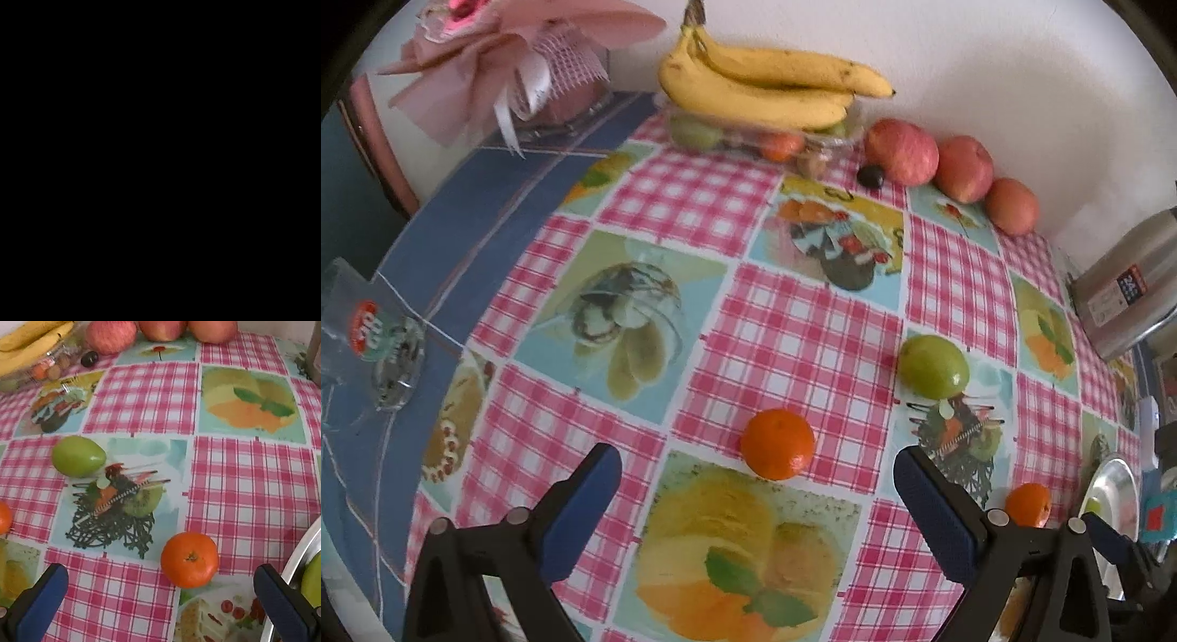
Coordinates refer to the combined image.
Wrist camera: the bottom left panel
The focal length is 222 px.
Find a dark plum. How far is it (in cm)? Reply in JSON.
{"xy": [89, 359], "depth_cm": 26.7}
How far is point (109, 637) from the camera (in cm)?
14.9
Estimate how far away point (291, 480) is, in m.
0.172
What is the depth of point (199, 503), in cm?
17.8
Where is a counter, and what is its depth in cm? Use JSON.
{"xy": [147, 398], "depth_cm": 22.7}
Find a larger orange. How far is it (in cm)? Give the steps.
Position in the image: (189, 559)
Opposite edges: (160, 559), (217, 559)
Size in the image = 217 − 160 = 57 px
Physical size ≈ 3.7 cm
Distance from the camera = focal length × physical size ÷ size in the image = 222 × 3.7 ÷ 57 = 14.4 cm
